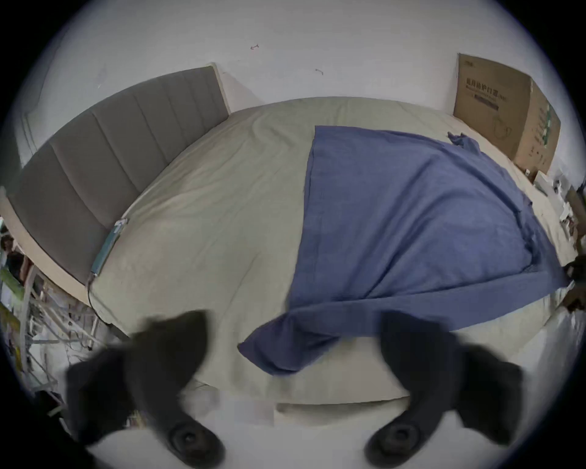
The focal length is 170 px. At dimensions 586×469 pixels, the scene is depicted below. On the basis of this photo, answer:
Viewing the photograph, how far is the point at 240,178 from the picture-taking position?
302 mm

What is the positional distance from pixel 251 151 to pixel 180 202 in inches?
7.84

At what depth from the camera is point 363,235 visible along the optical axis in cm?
17.7

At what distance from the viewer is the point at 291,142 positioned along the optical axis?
37.0cm

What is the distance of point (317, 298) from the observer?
14.3 centimetres

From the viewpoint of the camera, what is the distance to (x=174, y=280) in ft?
0.588

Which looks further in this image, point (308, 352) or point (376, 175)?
point (376, 175)

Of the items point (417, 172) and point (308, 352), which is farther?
point (417, 172)

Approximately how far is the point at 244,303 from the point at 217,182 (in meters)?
0.253

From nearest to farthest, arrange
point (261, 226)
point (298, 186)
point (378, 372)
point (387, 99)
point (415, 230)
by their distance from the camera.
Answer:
point (378, 372) < point (415, 230) < point (261, 226) < point (298, 186) < point (387, 99)

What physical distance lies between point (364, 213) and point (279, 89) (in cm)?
103.2

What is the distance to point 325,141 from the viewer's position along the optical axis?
336mm

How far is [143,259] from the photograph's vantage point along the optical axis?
20.9 centimetres

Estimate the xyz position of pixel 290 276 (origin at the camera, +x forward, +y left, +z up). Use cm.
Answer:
(16.6, 0.2, -4.0)

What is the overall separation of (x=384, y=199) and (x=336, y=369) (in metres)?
0.199

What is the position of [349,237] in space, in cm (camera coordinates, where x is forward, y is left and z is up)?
(17.9, -6.1, -0.3)

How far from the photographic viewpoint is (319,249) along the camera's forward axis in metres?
0.178

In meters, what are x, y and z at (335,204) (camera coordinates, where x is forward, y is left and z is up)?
(0.216, -0.055, 0.040)

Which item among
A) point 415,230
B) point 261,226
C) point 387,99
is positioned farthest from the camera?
point 387,99

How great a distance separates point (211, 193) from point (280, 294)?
0.764 ft

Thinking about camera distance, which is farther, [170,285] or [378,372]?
[170,285]

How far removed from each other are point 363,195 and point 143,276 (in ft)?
1.096

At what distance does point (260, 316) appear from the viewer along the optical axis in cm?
14.4
